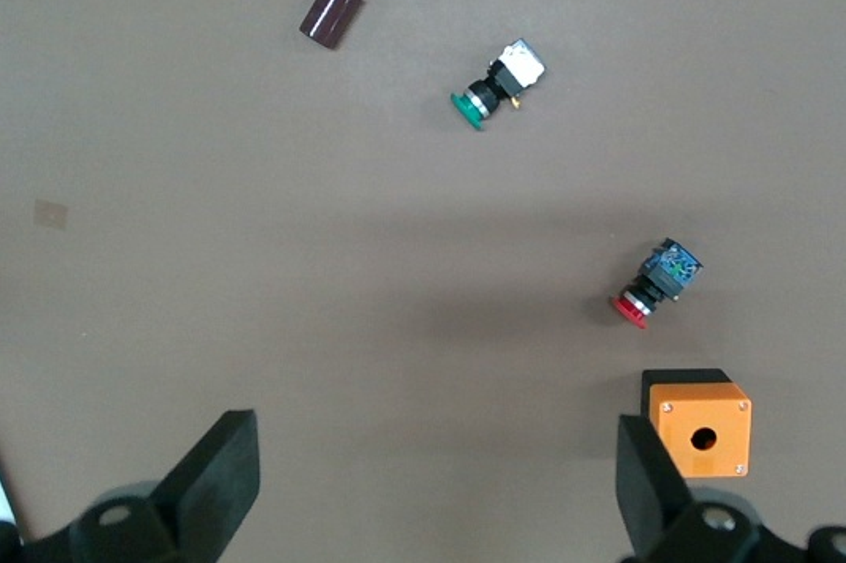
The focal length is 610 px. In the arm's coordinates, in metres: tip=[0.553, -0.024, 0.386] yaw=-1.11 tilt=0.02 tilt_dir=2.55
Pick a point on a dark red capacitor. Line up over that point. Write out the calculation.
Dark red capacitor: at (337, 3)
Going straight down, the gripper lands at: (475, 216)
Offset right in the picture ≈ -0.111 m
Offset up in the picture ≈ 0.181 m
Picture right, in the arm's axes = (cos(yaw), sin(yaw)) = (cos(-1.11), sin(-1.11)) = (0.445, -0.896)
Picture up, in the arm's axes = (-sin(yaw), cos(yaw)) = (0.896, 0.445)
Move = offset right · picture right + offset up · picture up = -0.111 · (0.445, -0.896) + 0.181 · (0.896, 0.445) = (0.113, 0.180) m
New position = tip + move = (0.553, -0.024) + (0.113, 0.180) = (0.666, 0.156) m
Length of the move = √(0.113² + 0.180²) = 0.213 m
Lined up before moving (within 0.02 m)? 0.213 ≥ 0.02, so no
